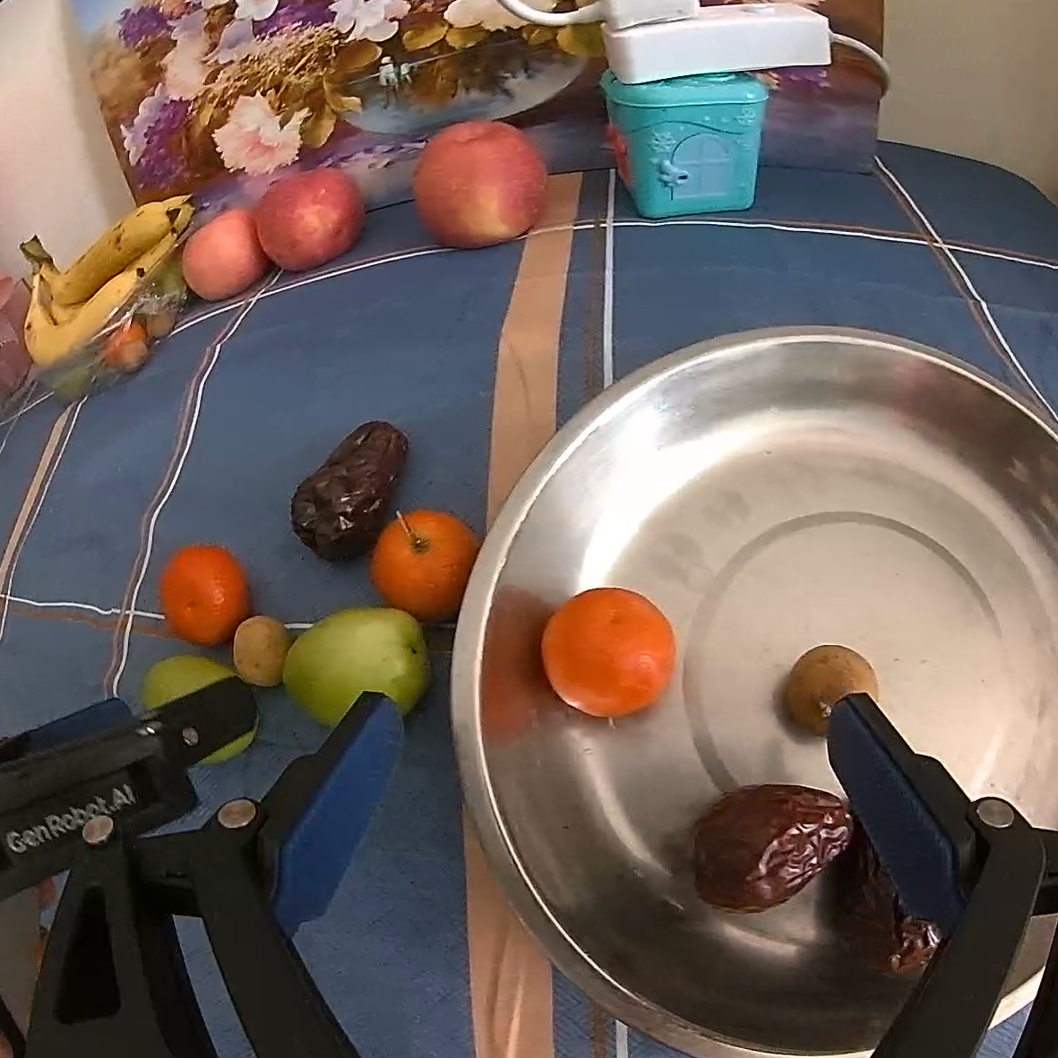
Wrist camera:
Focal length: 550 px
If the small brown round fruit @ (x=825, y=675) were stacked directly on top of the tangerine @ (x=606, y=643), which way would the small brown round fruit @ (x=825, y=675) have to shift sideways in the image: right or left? left
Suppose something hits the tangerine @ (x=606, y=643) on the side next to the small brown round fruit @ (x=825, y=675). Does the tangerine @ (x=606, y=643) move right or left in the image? left
